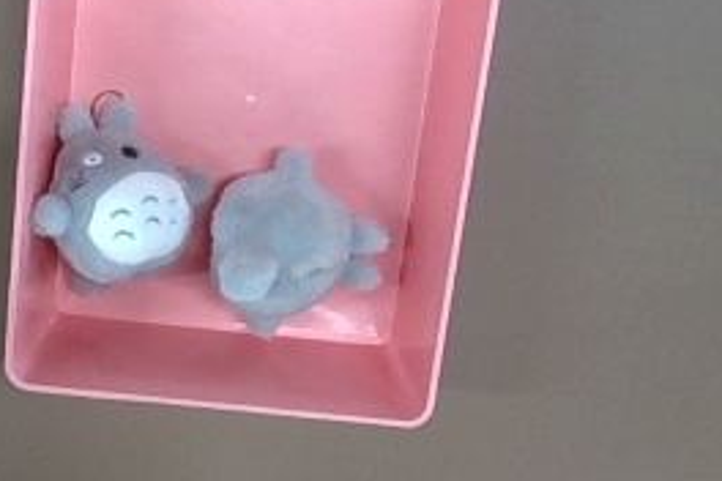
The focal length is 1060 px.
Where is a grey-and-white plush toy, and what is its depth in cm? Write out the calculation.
Pixel: (116, 209)
Edge pixels: (60, 154), (170, 260)
Size in the image = sqrt((170 - 60)^2 + (260 - 154)^2) = 153 px
Physical size ≈ 8.9 cm
Distance from the camera = focal length * physical size / size in the image = 1060 * 8.9 / 153 = 61.7 cm
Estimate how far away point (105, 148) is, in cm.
61.8
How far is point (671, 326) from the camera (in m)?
0.695
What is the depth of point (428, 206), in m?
0.641
